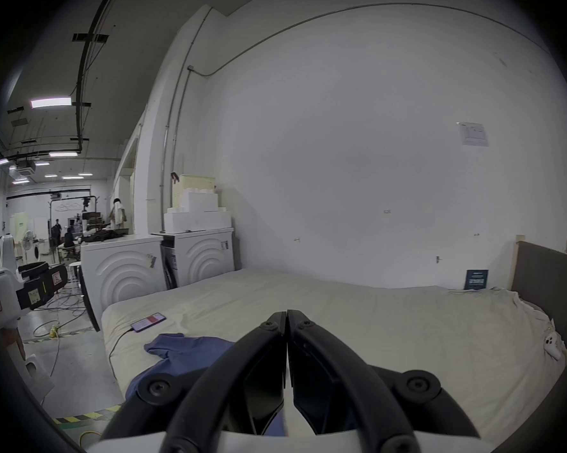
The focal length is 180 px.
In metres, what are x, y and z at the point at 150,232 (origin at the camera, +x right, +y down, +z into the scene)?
(-1.462, 0.048, 1.656)

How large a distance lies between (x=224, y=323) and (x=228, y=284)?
46.2cm

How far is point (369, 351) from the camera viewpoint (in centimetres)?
44.4

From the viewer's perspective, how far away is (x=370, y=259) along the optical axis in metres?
1.06

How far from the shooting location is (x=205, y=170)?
1.99 meters

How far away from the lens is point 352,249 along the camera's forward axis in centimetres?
113.2

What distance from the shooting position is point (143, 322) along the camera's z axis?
1.856 ft

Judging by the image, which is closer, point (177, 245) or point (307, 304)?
point (307, 304)

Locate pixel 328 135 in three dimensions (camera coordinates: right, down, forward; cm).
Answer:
(31.1, -65.0, 116.7)

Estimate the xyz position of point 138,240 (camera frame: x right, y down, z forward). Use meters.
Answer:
(-0.898, 0.076, 0.893)

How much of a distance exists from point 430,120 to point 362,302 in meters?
1.20

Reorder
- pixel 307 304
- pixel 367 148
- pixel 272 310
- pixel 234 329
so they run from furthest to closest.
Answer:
pixel 367 148 > pixel 307 304 > pixel 272 310 > pixel 234 329

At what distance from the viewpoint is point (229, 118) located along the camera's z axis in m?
1.73

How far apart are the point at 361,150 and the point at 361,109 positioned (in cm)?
31.9

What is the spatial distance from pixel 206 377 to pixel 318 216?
49.19 inches

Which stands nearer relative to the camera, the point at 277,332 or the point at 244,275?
the point at 277,332

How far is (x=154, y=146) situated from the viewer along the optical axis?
1.64 metres

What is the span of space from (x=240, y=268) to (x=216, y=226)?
1.644 ft

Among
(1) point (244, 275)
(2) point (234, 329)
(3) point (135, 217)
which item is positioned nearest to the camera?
(2) point (234, 329)

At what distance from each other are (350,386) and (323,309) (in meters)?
0.81

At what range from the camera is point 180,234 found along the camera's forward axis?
1.15 meters

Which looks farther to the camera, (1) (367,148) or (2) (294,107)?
(2) (294,107)

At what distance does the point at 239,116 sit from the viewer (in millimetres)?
1639
